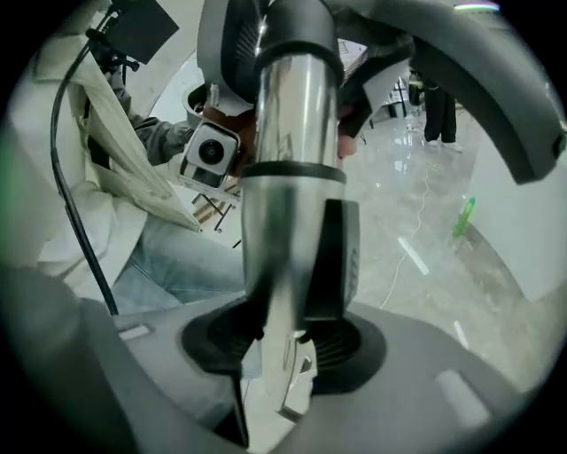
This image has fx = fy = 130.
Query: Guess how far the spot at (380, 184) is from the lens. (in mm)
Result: ~901 millimeters
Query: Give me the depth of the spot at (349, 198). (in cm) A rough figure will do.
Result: ~97 centimeters
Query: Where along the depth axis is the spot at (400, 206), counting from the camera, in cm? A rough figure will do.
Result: ~70 centimeters
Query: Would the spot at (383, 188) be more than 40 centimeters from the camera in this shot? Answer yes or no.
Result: yes
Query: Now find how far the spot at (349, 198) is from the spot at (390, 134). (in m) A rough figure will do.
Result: ~1.52 meters
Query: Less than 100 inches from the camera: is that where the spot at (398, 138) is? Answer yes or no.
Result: yes
